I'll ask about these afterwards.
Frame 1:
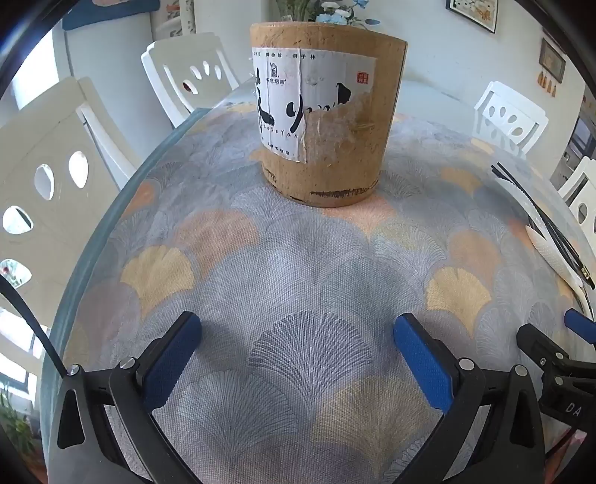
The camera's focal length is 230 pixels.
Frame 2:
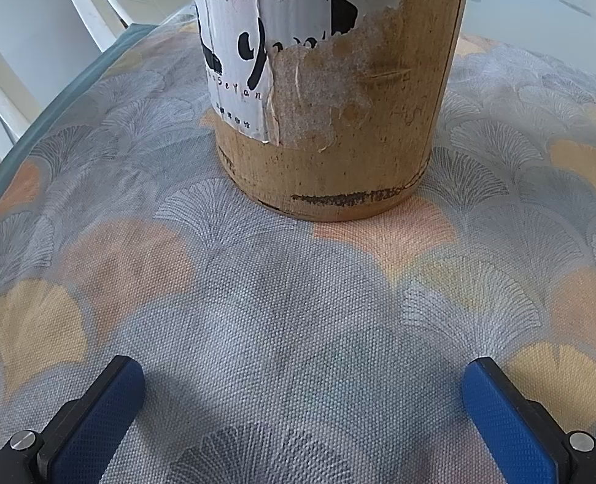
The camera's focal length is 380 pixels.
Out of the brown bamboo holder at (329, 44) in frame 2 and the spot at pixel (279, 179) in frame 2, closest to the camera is the brown bamboo holder at (329, 44) in frame 2.
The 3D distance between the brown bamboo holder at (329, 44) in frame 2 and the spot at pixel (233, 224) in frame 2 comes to 75 millimeters.
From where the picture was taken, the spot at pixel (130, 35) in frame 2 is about 260 millimeters away.
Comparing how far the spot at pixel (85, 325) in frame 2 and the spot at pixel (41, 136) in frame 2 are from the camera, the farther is the spot at pixel (41, 136) in frame 2.
